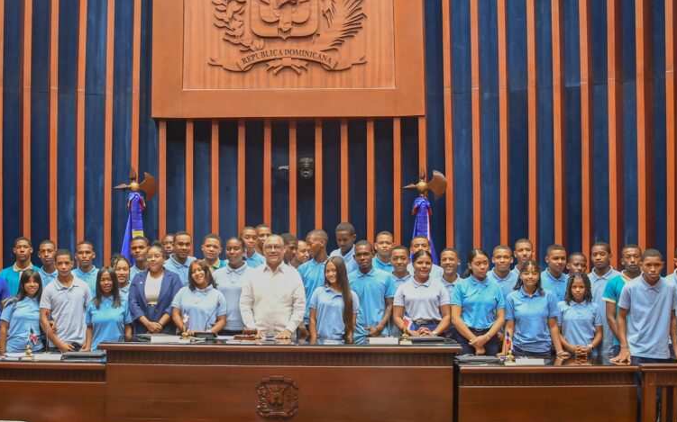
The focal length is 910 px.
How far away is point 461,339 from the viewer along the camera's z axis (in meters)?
6.20

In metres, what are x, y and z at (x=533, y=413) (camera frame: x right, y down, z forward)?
(1.12, 1.17, 5.33)

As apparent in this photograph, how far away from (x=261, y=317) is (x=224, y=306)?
1.33 ft

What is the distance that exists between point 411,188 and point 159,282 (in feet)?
10.1

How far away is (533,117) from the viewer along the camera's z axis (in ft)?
27.8

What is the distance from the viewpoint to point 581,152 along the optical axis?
27.1ft

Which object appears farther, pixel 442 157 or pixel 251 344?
pixel 442 157

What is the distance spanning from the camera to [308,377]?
535 centimetres

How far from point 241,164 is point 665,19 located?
156 inches

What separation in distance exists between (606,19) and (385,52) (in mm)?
2003

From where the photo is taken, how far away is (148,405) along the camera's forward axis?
212 inches

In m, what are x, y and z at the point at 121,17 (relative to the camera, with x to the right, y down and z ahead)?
(-2.10, -1.88, 8.69)

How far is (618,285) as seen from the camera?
611cm

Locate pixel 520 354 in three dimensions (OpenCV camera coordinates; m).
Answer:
(1.17, 0.93, 5.94)

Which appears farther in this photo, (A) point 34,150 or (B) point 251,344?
(A) point 34,150

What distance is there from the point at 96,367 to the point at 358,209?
156 inches

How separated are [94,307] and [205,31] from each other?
137 inches

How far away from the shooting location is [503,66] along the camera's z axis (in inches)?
337

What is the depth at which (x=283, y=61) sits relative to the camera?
8658 millimetres

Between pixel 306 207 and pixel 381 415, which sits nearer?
pixel 381 415

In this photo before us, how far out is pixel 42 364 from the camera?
17.7ft
